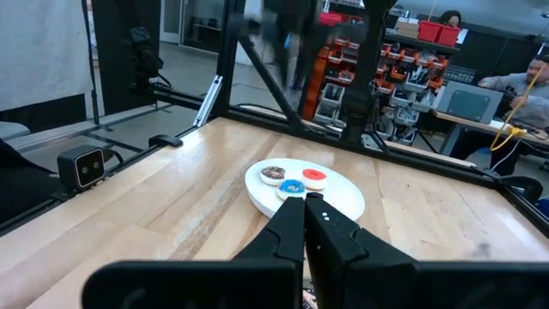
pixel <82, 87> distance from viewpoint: 2.16 m
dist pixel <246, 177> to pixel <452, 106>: 2.12 m
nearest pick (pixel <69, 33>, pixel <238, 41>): Pixel <238, 41>
